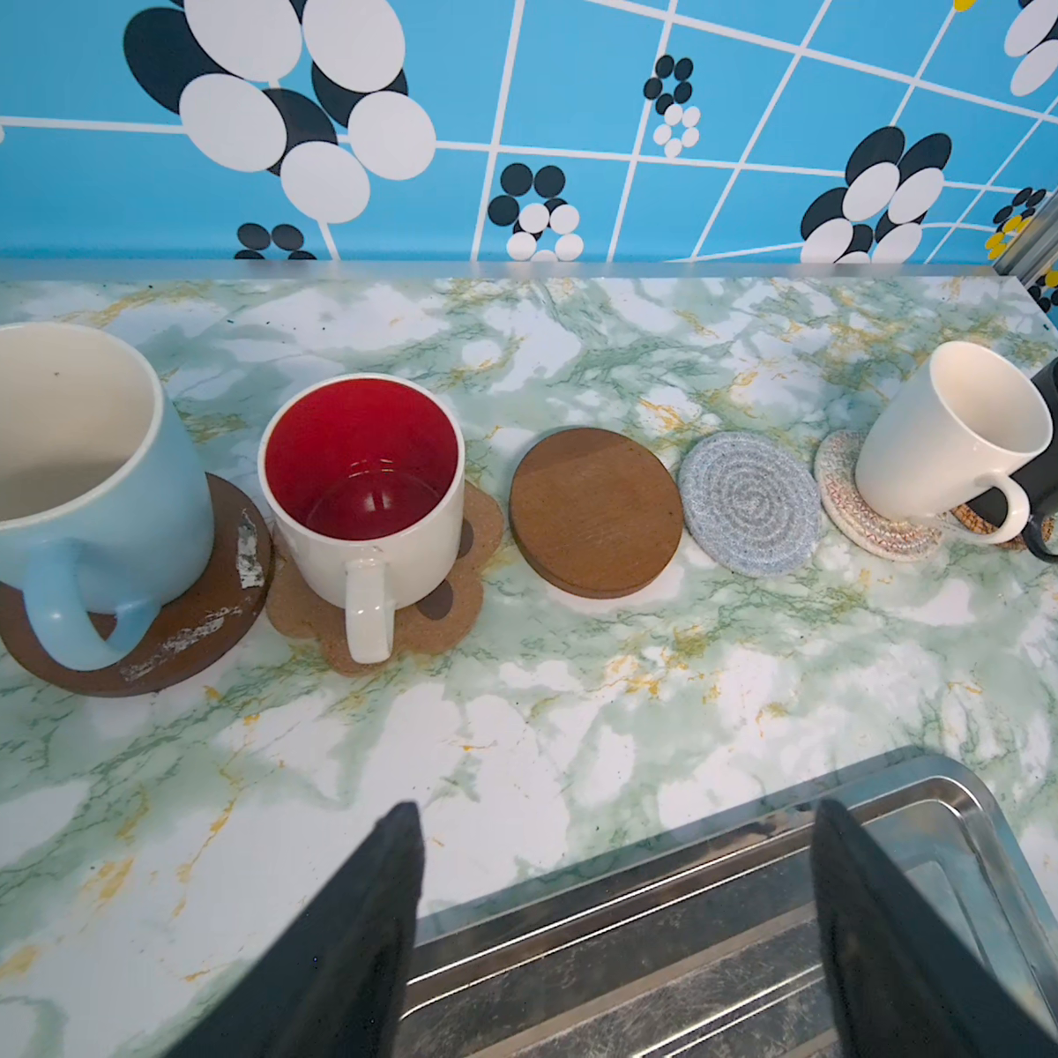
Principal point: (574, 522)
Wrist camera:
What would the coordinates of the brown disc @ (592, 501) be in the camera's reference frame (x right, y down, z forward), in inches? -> (-0.3, 0.1, 14.7)
